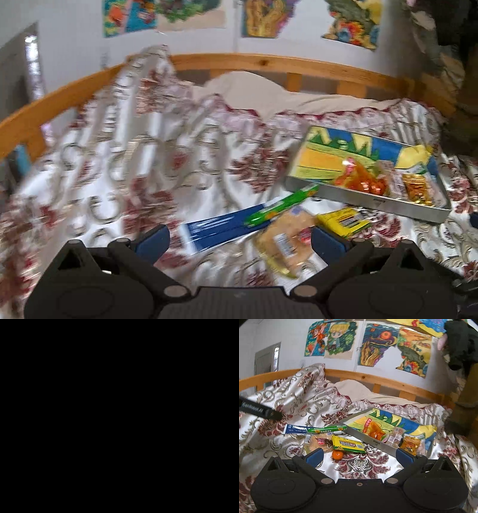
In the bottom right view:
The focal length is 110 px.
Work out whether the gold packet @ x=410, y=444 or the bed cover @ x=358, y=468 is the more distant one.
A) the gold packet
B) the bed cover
A

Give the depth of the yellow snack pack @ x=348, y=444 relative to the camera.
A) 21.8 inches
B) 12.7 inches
B

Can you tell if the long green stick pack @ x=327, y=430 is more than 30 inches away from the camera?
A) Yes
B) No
B

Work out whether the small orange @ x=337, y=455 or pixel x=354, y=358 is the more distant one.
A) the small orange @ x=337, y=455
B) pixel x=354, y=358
B

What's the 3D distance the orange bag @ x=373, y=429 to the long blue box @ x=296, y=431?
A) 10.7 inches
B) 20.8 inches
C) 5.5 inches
A

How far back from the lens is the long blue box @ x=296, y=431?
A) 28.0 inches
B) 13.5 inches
B

